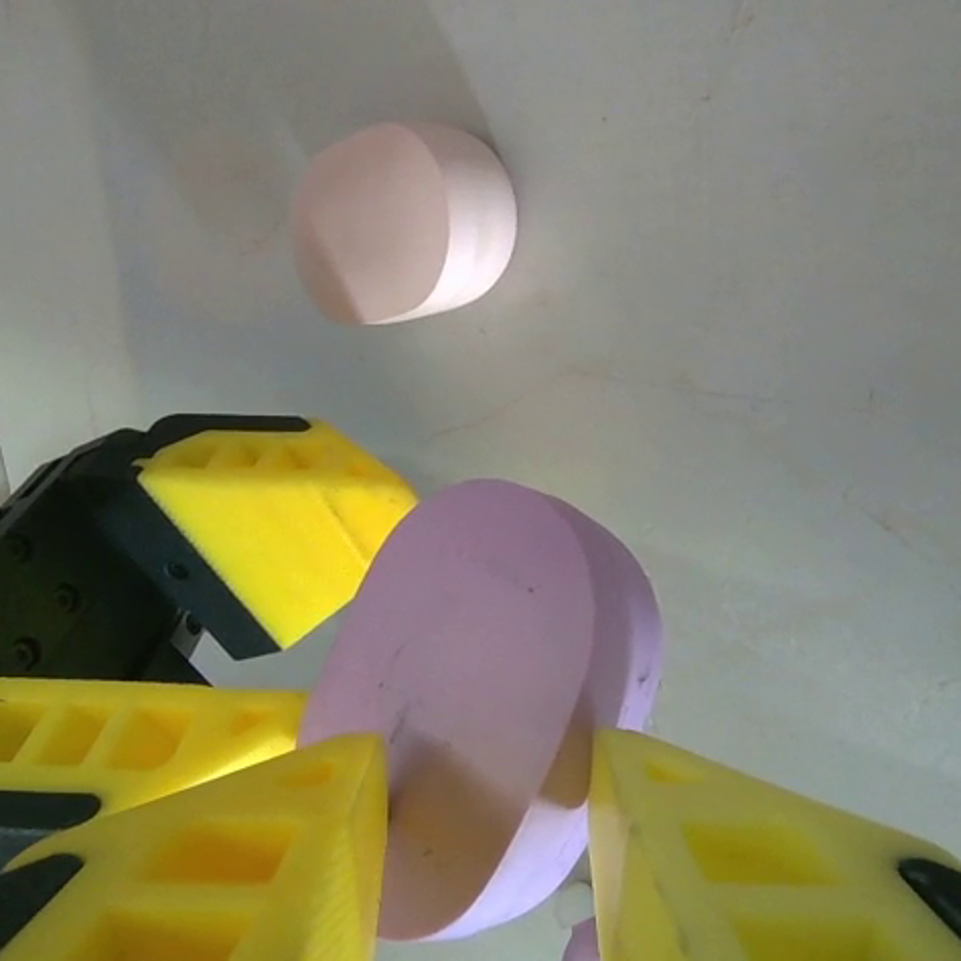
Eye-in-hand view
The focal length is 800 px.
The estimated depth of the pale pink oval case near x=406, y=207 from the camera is 16 cm.
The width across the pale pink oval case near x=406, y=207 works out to 4 cm.
